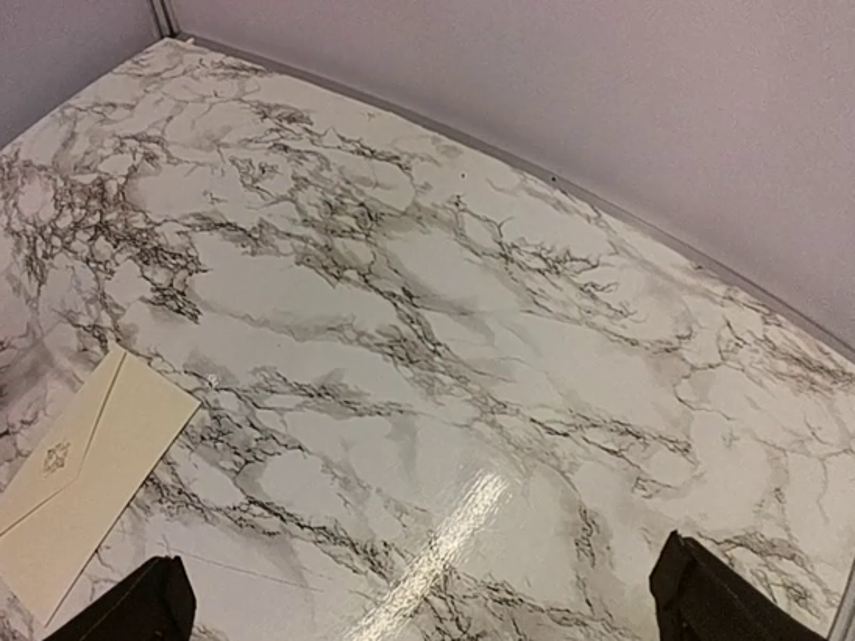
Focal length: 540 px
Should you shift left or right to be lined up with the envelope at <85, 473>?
left
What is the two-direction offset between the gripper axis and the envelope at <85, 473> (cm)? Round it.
25 left and 17 down
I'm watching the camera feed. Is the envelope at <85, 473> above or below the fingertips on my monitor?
above
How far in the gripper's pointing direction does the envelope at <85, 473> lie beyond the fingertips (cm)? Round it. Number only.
21
